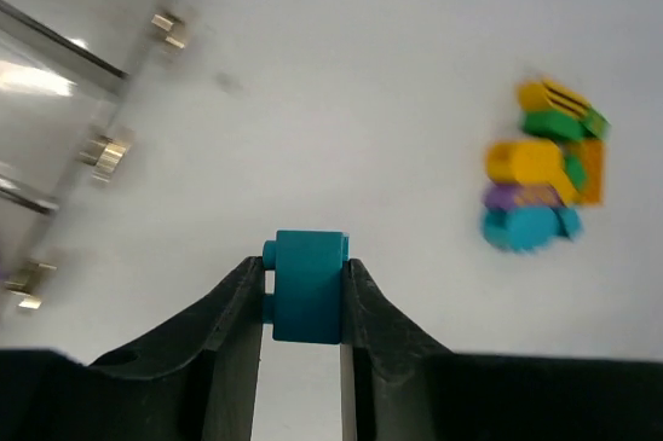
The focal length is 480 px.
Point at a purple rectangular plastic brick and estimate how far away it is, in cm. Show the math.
Pixel: (505, 196)
Edge pixels: (484, 197), (558, 197)
Size in pixels = 558 - 484 = 74 px
Real size ≈ 6.7 cm
Depth = focal length * real size / size in pixels = 480 * 6.7 / 74 = 43.5 cm
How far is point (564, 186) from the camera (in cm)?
42.7
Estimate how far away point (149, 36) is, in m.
0.297
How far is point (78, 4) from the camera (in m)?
0.279
